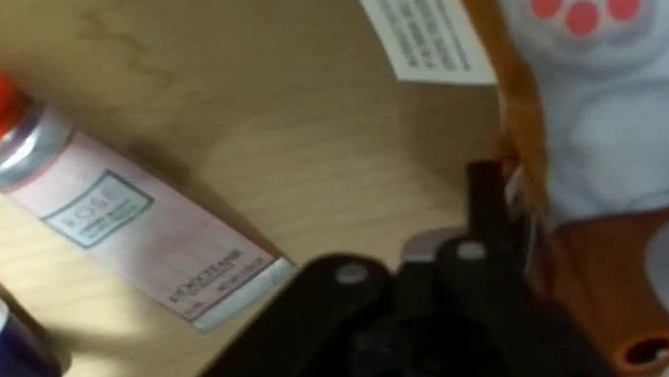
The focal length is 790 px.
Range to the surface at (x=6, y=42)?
Approx. 6.7 in.

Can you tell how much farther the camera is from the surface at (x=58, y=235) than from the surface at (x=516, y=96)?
Approx. 3.1 in.

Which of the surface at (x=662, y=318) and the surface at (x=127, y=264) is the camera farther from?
The surface at (x=127, y=264).

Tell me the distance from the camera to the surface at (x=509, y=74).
Approx. 4.6 in.

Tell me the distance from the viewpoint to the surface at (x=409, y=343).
Approx. 4.7 in.

